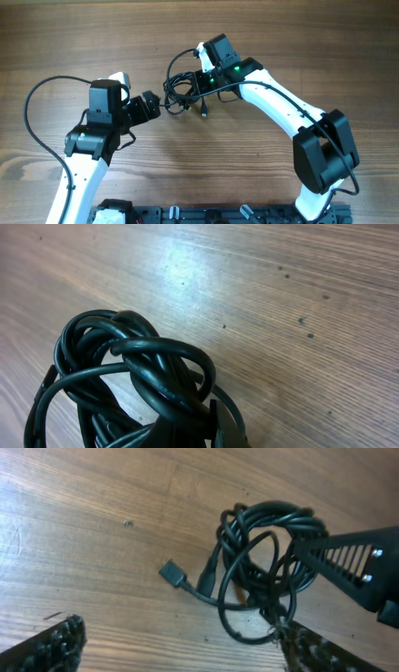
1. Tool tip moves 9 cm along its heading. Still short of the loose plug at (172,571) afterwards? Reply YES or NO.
YES
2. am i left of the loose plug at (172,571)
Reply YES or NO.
NO
